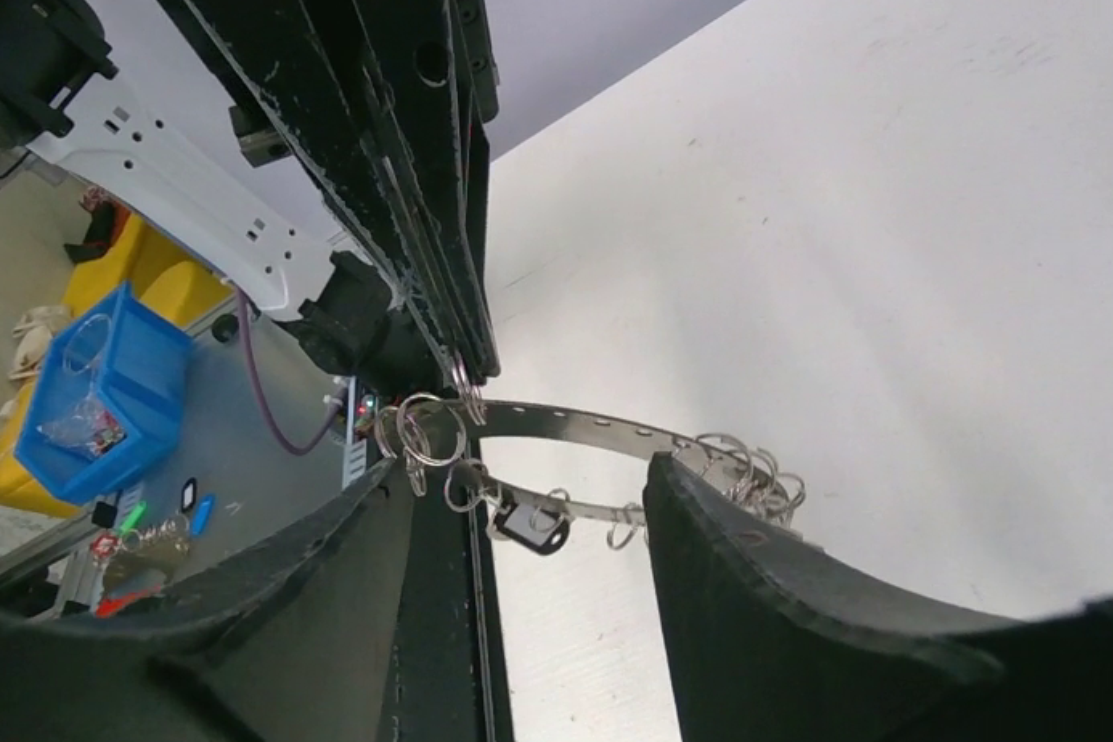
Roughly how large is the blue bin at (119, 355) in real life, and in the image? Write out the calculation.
Real size ≈ 24.4 cm
Edges: (39, 480), (172, 326)
Size in the image = √((172 − 39)² + (480 − 326)²) = 203 px
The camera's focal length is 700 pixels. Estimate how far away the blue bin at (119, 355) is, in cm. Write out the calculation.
Distance from the camera = focal length × real size / size in the image = 700 × 24.4 / 203 = 84.1 cm
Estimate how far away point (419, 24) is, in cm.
14.8
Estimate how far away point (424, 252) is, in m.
0.172
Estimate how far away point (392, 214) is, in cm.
16.7
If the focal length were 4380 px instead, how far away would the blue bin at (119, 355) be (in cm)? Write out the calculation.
Distance from the camera = focal length × real size / size in the image = 4380 × 24.4 / 203 = 526.5 cm
